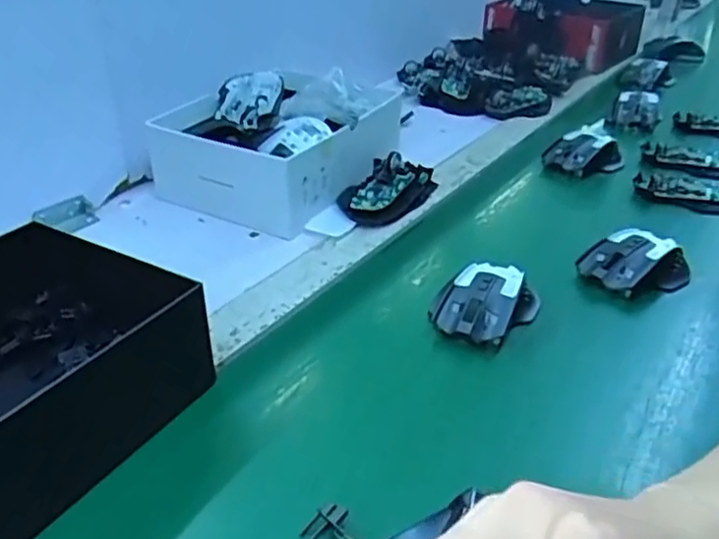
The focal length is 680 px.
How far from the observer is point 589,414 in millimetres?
477

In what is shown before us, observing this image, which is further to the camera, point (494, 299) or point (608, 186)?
point (608, 186)

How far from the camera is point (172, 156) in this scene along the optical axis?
28.40 inches

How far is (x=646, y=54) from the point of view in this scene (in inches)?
44.67

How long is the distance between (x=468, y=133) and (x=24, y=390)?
67.4cm

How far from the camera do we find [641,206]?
75.0 cm

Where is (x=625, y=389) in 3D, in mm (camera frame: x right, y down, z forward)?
(195, 88, 497)

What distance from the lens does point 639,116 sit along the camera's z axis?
3.054ft

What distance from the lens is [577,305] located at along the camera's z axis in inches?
23.10

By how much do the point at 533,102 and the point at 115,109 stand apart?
1.945ft

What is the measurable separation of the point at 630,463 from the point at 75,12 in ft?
2.131

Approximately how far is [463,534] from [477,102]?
96.2 centimetres

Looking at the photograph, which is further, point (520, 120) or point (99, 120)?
point (520, 120)

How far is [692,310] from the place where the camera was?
597 mm

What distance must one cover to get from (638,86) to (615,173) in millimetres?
363

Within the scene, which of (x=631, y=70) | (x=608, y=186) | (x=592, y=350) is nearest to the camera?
(x=592, y=350)

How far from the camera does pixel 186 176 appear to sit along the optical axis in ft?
2.368

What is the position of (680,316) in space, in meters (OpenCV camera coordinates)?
(0.279, 0.041, 0.587)

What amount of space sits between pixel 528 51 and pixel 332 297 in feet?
2.341

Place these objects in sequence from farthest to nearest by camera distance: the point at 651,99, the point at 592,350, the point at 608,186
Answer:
the point at 651,99 → the point at 608,186 → the point at 592,350

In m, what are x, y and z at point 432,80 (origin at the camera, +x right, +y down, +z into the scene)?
(0.114, -0.295, 1.054)

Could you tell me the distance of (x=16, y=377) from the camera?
0.503m
